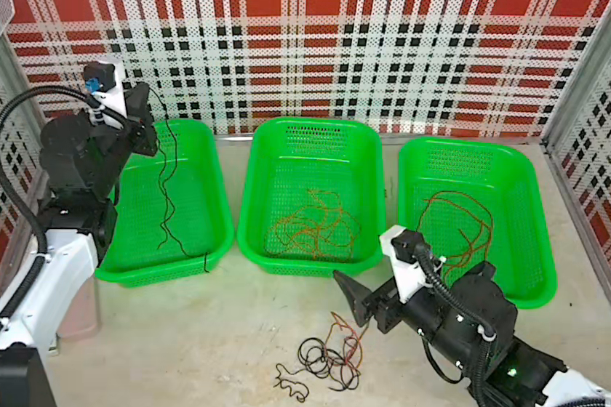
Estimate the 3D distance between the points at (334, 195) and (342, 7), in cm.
38.1
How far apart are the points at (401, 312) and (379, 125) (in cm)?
67.7
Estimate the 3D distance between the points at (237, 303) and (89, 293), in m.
0.27
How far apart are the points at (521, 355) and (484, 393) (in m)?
0.07
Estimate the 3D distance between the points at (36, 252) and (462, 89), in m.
0.96
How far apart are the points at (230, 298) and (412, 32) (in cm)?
63.7
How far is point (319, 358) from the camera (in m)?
0.90
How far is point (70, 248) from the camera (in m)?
0.58
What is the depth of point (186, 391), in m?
0.88
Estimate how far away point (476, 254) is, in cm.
103.7
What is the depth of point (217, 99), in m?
1.21
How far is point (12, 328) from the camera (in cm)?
47.4
